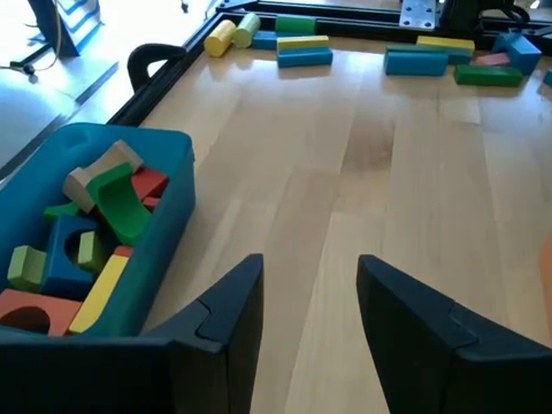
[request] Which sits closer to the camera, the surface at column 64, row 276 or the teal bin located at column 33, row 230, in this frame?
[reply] The surface at column 64, row 276
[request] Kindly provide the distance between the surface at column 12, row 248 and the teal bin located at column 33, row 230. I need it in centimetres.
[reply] 2.4 centimetres
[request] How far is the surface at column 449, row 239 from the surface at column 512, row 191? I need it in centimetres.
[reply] 9.4 centimetres
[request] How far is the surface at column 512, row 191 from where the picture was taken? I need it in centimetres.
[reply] 35.0 centimetres
